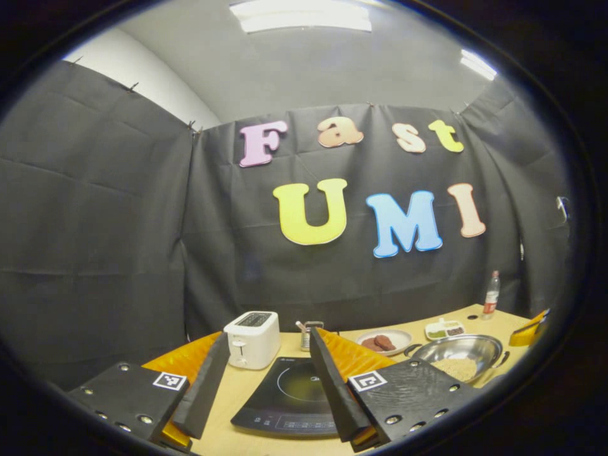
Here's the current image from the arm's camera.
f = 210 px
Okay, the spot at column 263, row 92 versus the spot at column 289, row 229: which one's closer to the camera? the spot at column 289, row 229
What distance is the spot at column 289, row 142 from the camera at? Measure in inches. around 41.6 in
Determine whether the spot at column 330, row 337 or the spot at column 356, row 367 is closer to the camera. the spot at column 356, row 367
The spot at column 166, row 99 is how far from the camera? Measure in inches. around 46.7 in
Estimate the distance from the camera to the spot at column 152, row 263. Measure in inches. around 28.4 in
